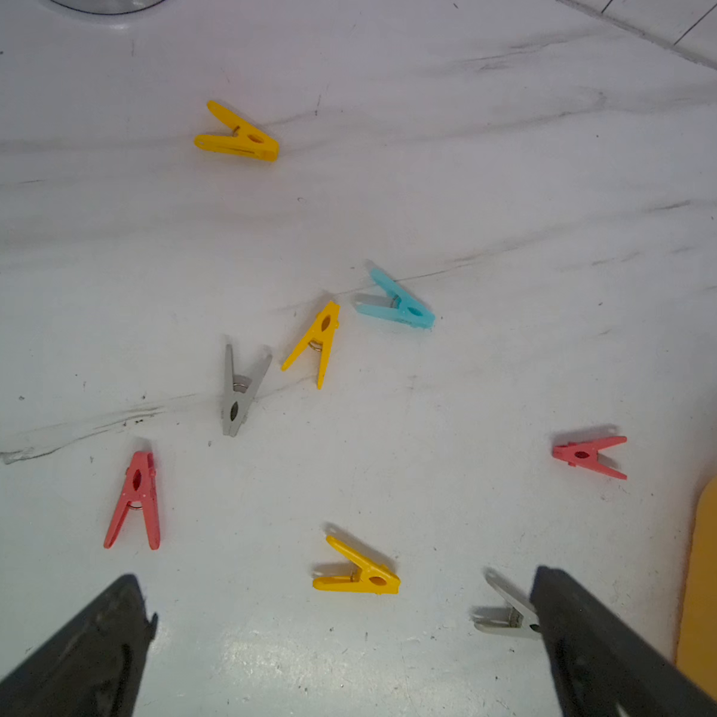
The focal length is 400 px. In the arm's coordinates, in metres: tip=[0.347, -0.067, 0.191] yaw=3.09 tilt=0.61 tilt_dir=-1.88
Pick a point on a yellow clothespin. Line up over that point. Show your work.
Yellow clothespin: at (248, 143)
Spot straight below the gripper: (281, 472)
Offset right in the image: about -0.024 m
Offset up in the image: about 0.211 m
Image right, in the arm's axes = (cos(yaw), sin(yaw)) = (cos(3.09), sin(3.09)) = (-0.999, 0.052)
Image up, in the arm's axes = (-sin(yaw), cos(yaw)) = (-0.052, -0.999)
Move = offset right * image right + offset up * image up = -0.024 * (-0.999, 0.052) + 0.211 * (-0.052, -0.999) = (0.013, -0.212) m
New position = tip + move = (0.347, -0.067) + (0.013, -0.212) = (0.360, -0.279) m
Distance to move = sqrt(0.013^2 + (-0.212)^2) = 0.212 m
Lined up before the move (within 0.02 m)? 0.212 >= 0.02, so no
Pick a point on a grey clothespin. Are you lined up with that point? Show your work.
Grey clothespin: at (241, 392)
Spot straight below the gripper: (281, 472)
Offset right in the image: about -0.027 m
Offset up in the image: about 0.050 m
Image right, in the arm's axes = (cos(yaw), sin(yaw)) = (cos(3.09), sin(3.09)) = (-0.999, 0.052)
Image up, in the arm's axes = (-sin(yaw), cos(yaw)) = (-0.052, -0.999)
Move = offset right * image right + offset up * image up = -0.027 * (-0.999, 0.052) + 0.050 * (-0.052, -0.999) = (0.024, -0.051) m
New position = tip + move = (0.347, -0.067) + (0.024, -0.051) = (0.371, -0.118) m
Distance to move = sqrt(0.024^2 + (-0.051)^2) = 0.056 m
Lined up (within 0.02 m)? 0.056 >= 0.02, so no
